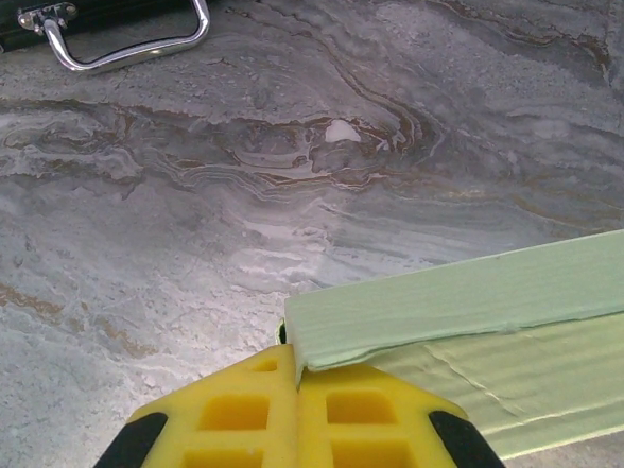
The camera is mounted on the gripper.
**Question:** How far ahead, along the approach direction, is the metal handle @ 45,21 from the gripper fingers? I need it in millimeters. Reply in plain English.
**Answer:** Projected onto the approach axis, the distance from the fingertips to the metal handle @ 45,21 comes to 216 mm.

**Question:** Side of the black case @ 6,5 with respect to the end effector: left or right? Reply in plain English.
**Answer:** Measured against the claw, the black case @ 6,5 lies left.

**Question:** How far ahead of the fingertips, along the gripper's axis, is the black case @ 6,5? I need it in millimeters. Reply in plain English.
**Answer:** Projected onto the approach axis, the distance from the fingertips to the black case @ 6,5 comes to 212 mm.

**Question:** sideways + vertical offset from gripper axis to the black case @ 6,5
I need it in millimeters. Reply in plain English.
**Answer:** To line the gripper up with the black case @ 6,5 in its own frame, it should move 177 mm left and 78 mm up.

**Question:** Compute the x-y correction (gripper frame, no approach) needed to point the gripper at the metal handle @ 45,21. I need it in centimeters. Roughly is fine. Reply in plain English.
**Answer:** The in-plane displacement from the gripper axis to the metal handle @ 45,21 amounts to 16 cm left and 7 cm up.

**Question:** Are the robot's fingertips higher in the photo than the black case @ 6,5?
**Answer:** No.

